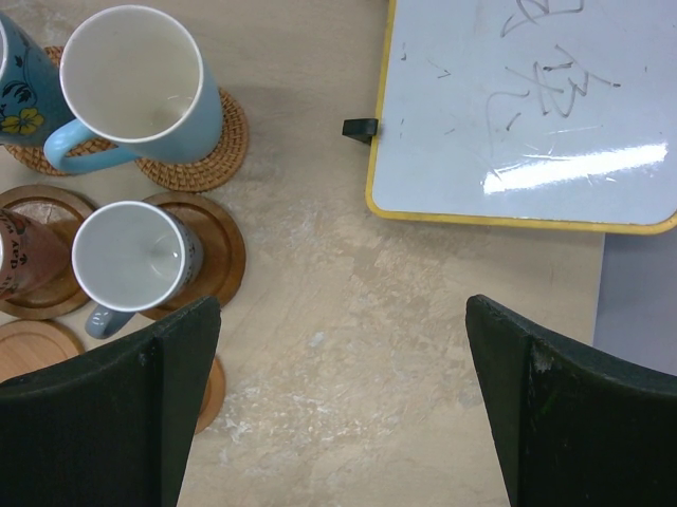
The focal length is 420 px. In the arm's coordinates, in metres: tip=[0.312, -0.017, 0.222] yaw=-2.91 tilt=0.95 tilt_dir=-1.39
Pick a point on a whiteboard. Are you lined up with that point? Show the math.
Whiteboard: pixel (527, 110)
Spot straight below the gripper: (328, 290)
Offset right in the image ≈ 0.135 m
Offset up in the image ≈ 0.124 m
Image right, in the arm's axes = (cos(yaw), sin(yaw)) = (cos(-2.91), sin(-2.91)) = (-0.973, -0.230)
Image up, in the arm's axes = (-sin(yaw), cos(yaw)) = (0.230, -0.973)
Move = offset right × image right + offset up × image up = 0.135 × (-0.973, -0.230) + 0.124 × (0.230, -0.973) = (-0.103, -0.152) m
Goal = tip + move = (0.312, -0.017) + (-0.103, -0.152) = (0.209, -0.169) m
Length of the move = √((-0.103)² + (-0.152)²) = 0.184 m
Lined up (within 0.02 m)? 0.184 ≥ 0.02, so no
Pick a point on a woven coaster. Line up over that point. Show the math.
Woven coaster: pixel (32, 155)
Spot straight below the gripper: (328, 290)
Offset right in the image ≈ -0.245 m
Offset up in the image ≈ 0.113 m
Image right, in the arm's axes = (cos(yaw), sin(yaw)) = (cos(-2.91), sin(-2.91)) = (-0.973, -0.230)
Image up, in the arm's axes = (-sin(yaw), cos(yaw)) = (0.230, -0.973)
Move = offset right × image right + offset up × image up = -0.245 × (-0.973, -0.230) + 0.113 × (0.230, -0.973) = (0.264, -0.054) m
Goal = tip + move = (0.312, -0.017) + (0.264, -0.054) = (0.576, -0.071) m
Length of the move = √(0.264² + (-0.054)²) = 0.269 m
Lined up to begin with (within 0.02 m)? 0.269 ≥ 0.02, so no
